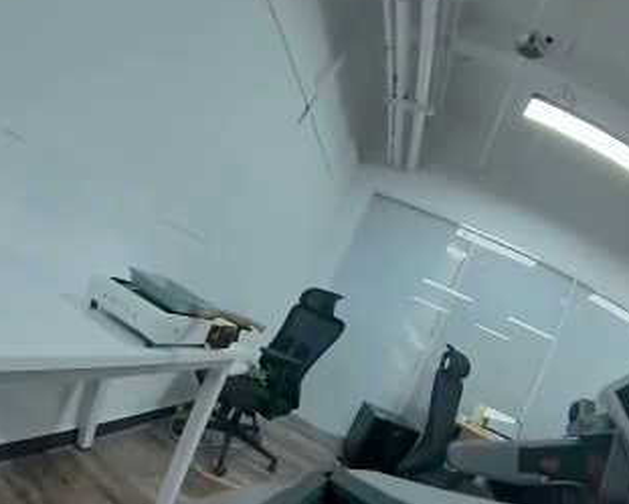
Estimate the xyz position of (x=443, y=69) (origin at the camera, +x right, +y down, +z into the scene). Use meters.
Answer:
(1.145, -1.706, 2.591)

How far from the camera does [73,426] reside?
976 mm

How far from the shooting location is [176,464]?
0.862m

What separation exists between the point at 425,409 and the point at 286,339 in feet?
5.357

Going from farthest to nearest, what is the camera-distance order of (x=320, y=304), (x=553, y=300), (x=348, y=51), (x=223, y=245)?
1. (x=553, y=300)
2. (x=348, y=51)
3. (x=320, y=304)
4. (x=223, y=245)

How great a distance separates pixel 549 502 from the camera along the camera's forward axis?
136 mm

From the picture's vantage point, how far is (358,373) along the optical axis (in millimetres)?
2746

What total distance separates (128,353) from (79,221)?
648mm

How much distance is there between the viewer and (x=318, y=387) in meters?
2.775

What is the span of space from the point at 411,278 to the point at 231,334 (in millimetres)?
2412

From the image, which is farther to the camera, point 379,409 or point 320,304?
point 379,409

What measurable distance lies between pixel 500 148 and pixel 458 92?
0.778 m

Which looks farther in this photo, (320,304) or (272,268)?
(272,268)

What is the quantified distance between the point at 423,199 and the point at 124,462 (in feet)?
10.765

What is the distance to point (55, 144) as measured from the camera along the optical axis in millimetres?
743

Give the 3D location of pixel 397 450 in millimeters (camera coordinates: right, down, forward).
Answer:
(664, 1533, 2011)

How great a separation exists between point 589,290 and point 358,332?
97.67 inches

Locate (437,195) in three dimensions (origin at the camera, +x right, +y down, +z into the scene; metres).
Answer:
(1.285, -0.628, 3.147)

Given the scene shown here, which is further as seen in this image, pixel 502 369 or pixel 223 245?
pixel 502 369

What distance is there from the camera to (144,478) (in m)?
0.998

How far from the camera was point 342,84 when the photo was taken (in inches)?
93.34

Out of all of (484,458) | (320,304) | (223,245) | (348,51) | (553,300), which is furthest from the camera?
(553,300)

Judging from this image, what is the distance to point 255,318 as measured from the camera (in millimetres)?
2322
